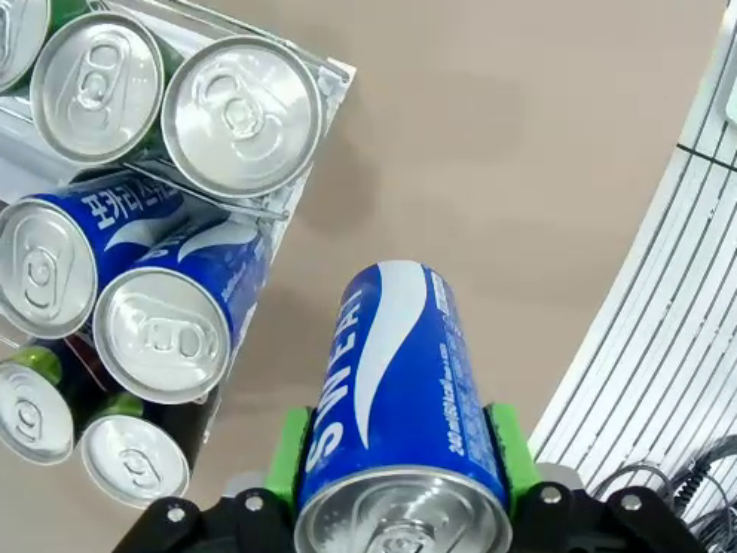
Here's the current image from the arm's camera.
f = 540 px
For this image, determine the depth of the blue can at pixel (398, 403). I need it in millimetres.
125 mm

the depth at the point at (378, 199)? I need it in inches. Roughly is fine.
12 in

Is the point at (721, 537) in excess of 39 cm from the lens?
yes

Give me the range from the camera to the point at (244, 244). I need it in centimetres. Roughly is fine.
25 cm

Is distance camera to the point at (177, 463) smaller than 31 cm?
yes

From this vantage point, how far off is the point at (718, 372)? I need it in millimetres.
539 mm

